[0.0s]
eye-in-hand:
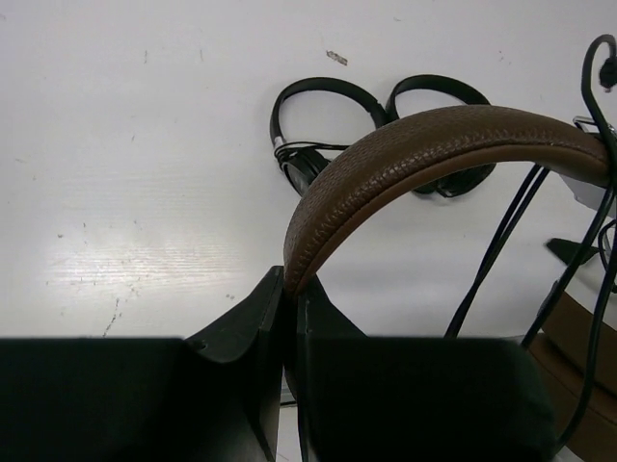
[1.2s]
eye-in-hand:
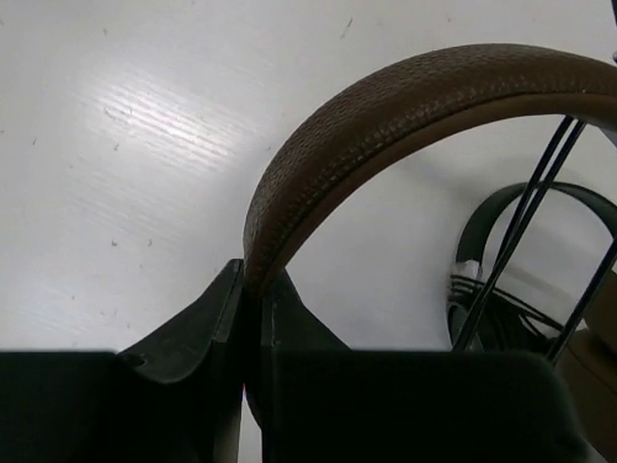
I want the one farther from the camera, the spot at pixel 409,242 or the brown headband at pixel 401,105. spot at pixel 409,242
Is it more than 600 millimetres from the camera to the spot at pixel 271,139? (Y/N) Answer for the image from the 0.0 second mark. N
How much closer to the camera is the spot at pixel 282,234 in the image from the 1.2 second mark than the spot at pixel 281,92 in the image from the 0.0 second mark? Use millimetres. 336
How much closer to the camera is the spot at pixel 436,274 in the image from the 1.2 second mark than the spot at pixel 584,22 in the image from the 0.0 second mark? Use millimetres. 231
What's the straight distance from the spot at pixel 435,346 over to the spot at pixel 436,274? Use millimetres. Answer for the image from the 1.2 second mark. 58
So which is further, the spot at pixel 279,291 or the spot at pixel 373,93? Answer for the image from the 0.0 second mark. spot at pixel 373,93
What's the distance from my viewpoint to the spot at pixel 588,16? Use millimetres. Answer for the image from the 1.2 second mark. 369
